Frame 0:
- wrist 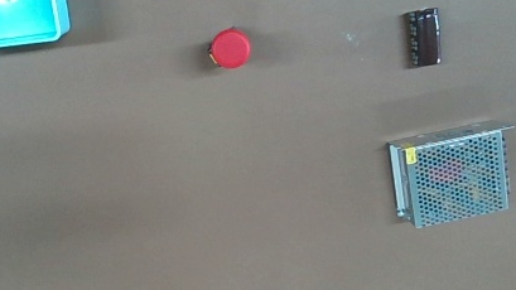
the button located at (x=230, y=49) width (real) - 4.2 cm
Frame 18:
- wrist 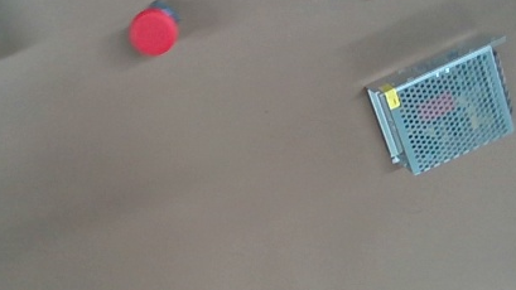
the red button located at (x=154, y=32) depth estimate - 40.9 cm
